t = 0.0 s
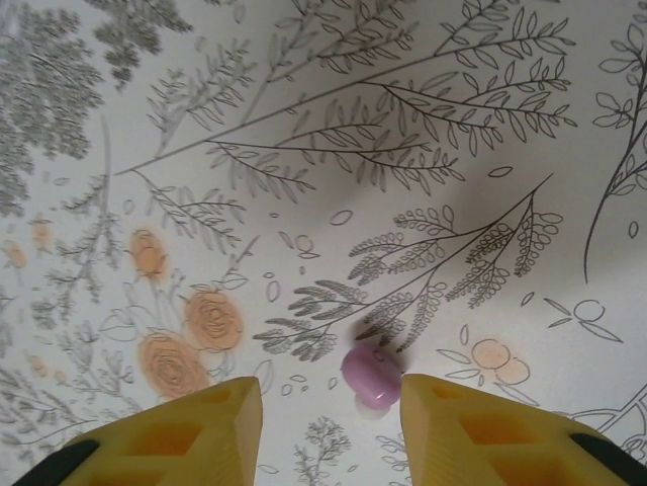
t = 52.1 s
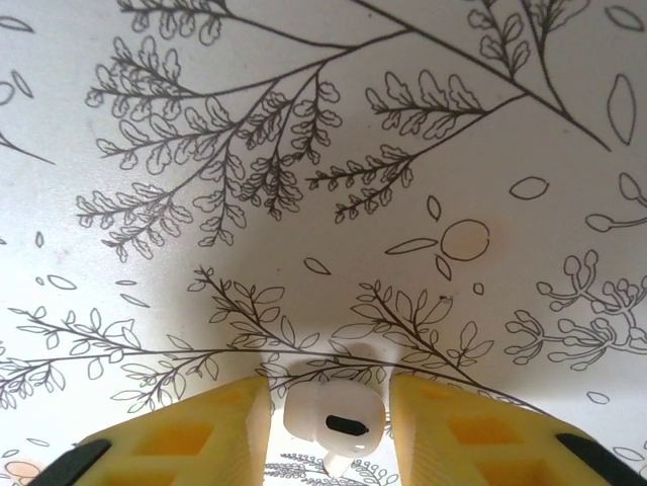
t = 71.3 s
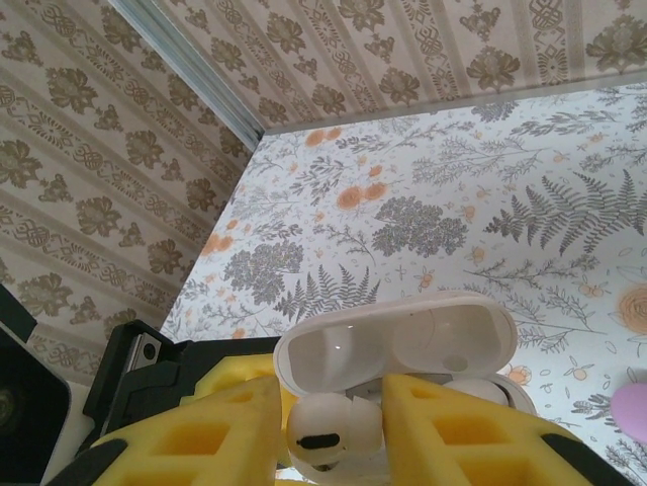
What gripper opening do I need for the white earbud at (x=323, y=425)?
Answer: 15 millimeters.
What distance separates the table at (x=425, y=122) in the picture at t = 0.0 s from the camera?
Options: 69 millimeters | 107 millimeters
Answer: 107 millimeters
